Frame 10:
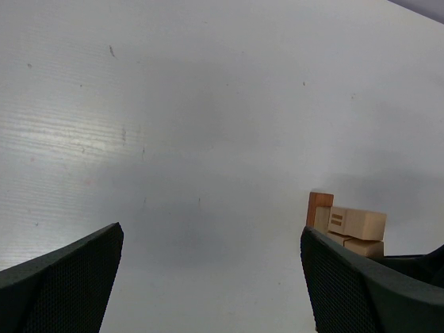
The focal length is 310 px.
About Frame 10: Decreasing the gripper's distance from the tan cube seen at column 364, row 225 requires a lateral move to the right.
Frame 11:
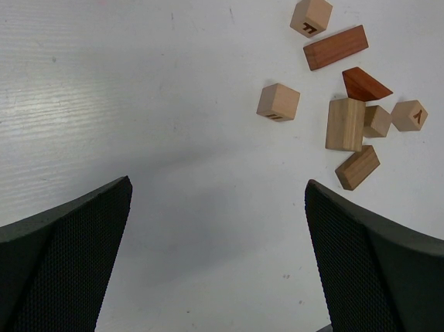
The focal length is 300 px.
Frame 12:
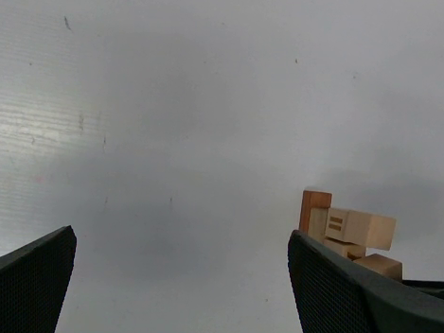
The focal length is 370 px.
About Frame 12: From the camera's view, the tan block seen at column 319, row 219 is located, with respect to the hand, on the right.
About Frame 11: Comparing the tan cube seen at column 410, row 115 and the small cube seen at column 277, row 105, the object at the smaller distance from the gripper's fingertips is the small cube.
